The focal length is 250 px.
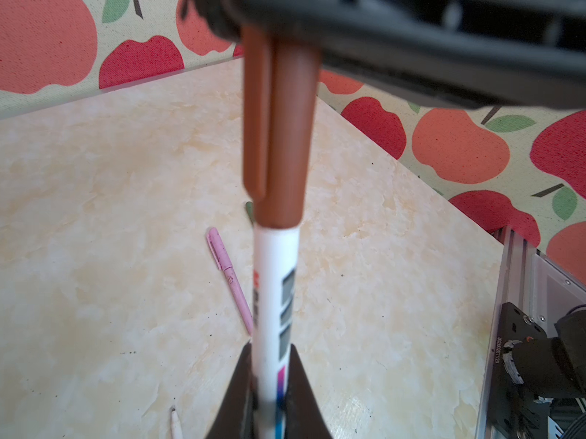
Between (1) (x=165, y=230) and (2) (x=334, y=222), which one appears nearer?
(1) (x=165, y=230)

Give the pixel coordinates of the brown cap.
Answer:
(282, 132)

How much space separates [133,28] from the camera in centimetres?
40.4

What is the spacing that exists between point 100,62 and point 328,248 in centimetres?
49.2

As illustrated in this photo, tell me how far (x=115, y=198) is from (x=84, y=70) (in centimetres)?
25.6

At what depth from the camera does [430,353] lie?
1.184ft

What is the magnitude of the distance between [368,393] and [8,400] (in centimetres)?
34.9

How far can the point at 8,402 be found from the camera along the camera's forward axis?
0.185m

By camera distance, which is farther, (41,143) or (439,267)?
(439,267)

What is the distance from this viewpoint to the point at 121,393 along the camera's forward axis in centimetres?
21.7

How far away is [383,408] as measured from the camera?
0.300 m

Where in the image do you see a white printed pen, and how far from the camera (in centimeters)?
(273, 296), 5.6 centimeters

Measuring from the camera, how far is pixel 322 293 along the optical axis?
34.6 centimetres

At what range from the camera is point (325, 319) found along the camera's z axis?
329 mm

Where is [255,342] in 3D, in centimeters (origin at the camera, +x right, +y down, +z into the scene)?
(-1.0, 2.9, 6.3)

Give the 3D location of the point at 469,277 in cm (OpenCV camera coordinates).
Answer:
(30.5, 9.4, 46.9)

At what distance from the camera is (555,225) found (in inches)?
21.76

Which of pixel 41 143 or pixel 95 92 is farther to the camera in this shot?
pixel 95 92

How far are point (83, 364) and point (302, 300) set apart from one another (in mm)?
240
